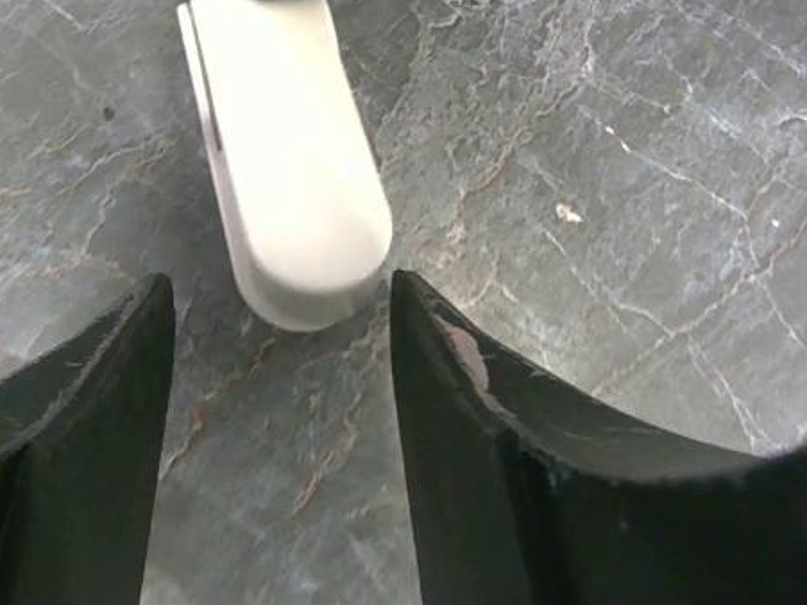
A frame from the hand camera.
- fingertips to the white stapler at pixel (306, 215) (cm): 3
